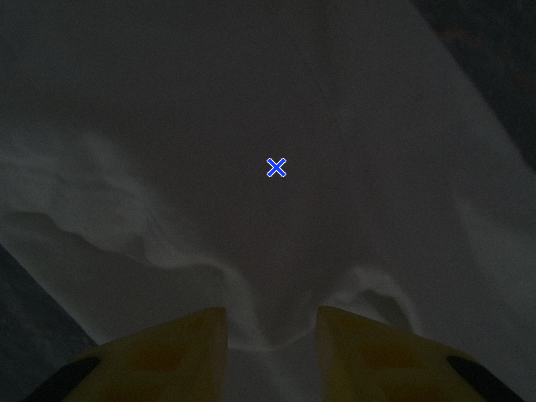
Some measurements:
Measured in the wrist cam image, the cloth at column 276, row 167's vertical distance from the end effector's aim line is 11 mm up.
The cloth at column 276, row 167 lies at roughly 174 mm from the camera.
